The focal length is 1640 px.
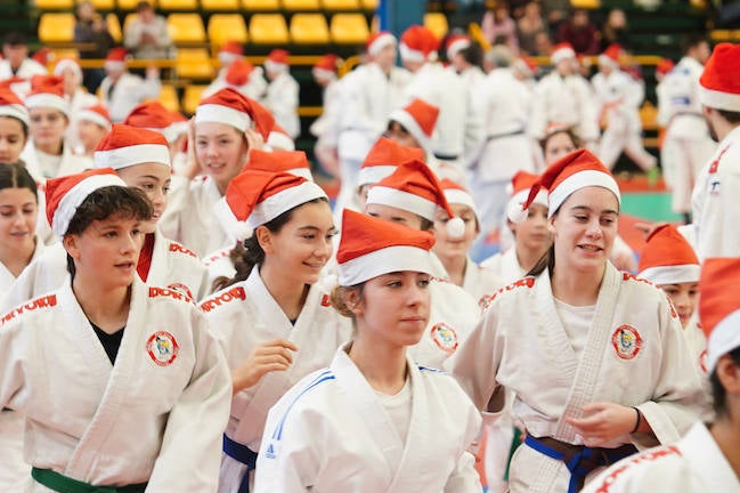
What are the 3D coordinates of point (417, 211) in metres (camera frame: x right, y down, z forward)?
(0.15, -0.11, 5.18)

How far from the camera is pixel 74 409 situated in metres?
4.26

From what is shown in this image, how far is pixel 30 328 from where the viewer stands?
4308mm

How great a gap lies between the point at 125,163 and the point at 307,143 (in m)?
16.2

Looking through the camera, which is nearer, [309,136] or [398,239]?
[398,239]

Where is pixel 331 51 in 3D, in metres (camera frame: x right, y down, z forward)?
(-0.53, -2.66, 22.40)

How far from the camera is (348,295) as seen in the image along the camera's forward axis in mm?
4064

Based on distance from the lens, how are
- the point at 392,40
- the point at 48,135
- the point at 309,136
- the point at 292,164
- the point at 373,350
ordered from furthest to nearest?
the point at 309,136 → the point at 392,40 → the point at 48,135 → the point at 292,164 → the point at 373,350

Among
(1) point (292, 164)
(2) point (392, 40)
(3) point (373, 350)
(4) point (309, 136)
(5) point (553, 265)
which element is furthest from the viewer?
(4) point (309, 136)

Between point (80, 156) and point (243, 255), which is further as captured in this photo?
point (80, 156)

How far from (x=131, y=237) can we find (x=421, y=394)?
91 centimetres

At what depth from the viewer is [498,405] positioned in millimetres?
4808

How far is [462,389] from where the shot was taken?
419 centimetres

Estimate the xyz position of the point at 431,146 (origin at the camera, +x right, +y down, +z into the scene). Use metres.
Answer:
(0.49, -0.80, 13.17)

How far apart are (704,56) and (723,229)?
495 inches

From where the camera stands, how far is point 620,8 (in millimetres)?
23776

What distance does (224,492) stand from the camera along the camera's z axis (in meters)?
4.84

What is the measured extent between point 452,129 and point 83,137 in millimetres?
4677

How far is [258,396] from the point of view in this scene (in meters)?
4.79

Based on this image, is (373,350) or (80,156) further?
(80,156)

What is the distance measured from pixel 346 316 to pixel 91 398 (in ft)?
2.74

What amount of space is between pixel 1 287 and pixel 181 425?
5.31 ft

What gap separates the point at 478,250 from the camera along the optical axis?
50.6ft
